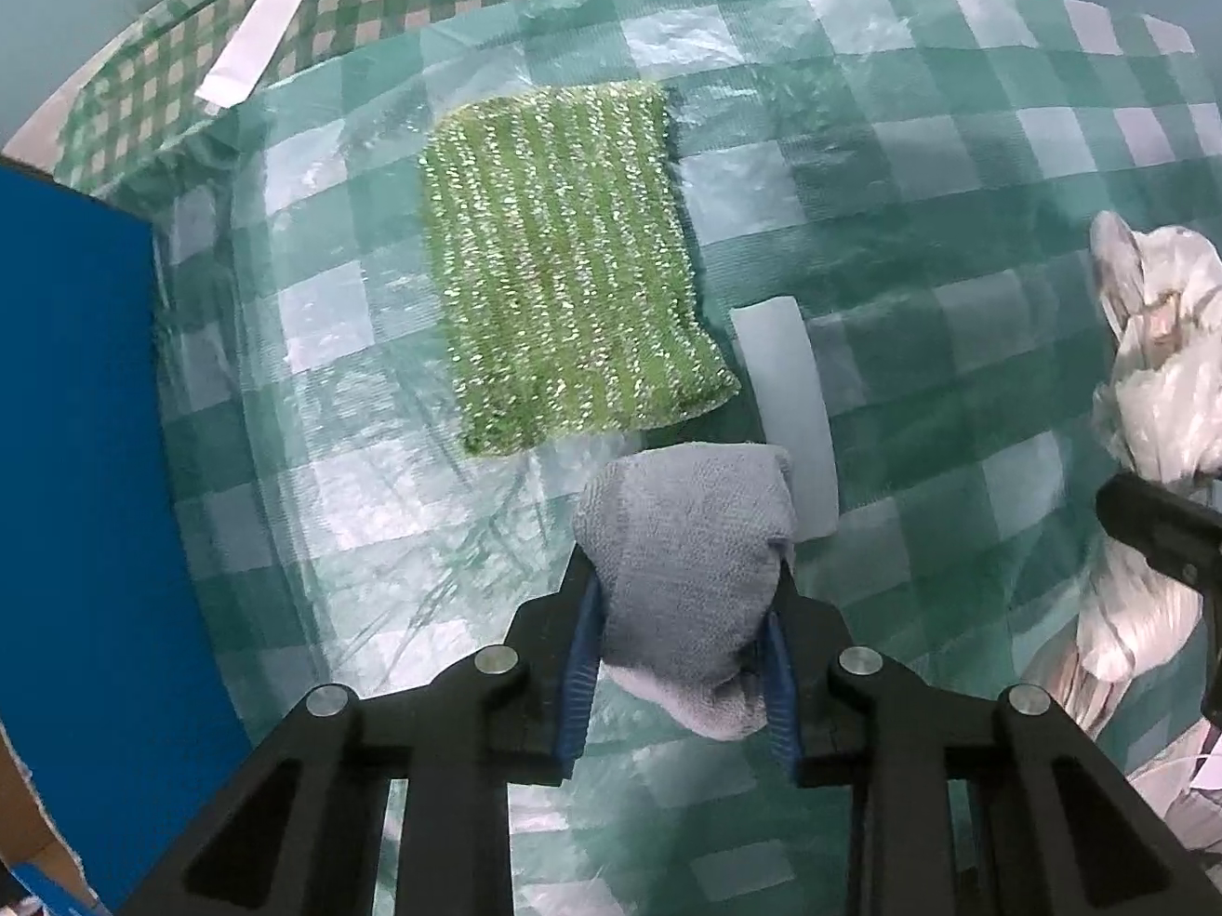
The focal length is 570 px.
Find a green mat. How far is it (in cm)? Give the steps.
Position in the image: (566, 270)
Edges: (435, 287), (690, 242)
Size in the image = sqrt((690 - 435)**2 + (287 - 242)**2) = 259 px
Real size ~ 7.2 cm
Distance from the camera = focal length * real size / size in the image = 570 * 7.2 / 259 = 15.8 cm
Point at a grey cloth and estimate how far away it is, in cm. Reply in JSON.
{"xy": [692, 569], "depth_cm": 9.4}
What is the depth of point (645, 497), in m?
0.104
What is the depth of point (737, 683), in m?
0.096
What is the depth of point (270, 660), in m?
0.154
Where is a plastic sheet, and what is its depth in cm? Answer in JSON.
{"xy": [371, 298], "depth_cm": 15.8}
